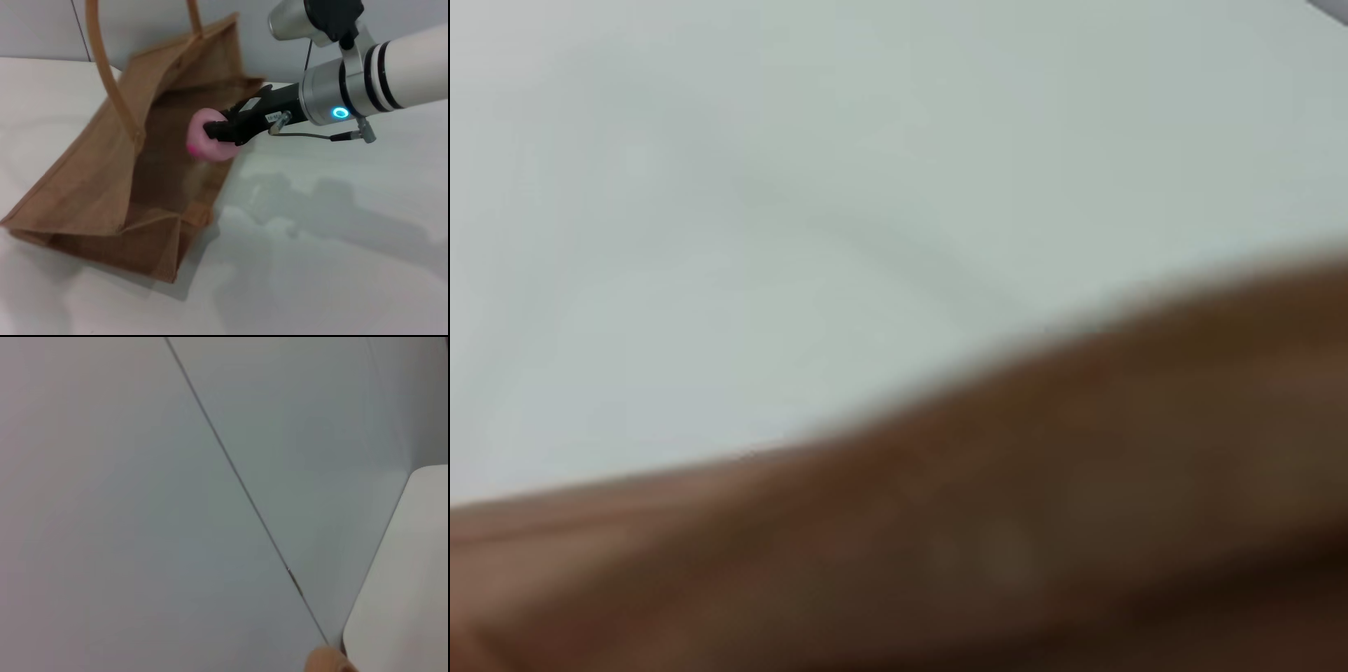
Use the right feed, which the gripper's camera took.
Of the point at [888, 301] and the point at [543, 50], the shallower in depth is the point at [888, 301].
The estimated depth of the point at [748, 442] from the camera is 17 inches.
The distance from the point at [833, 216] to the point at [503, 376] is 4 inches.
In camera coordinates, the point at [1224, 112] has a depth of 20 inches.
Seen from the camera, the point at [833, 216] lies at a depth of 20 inches.
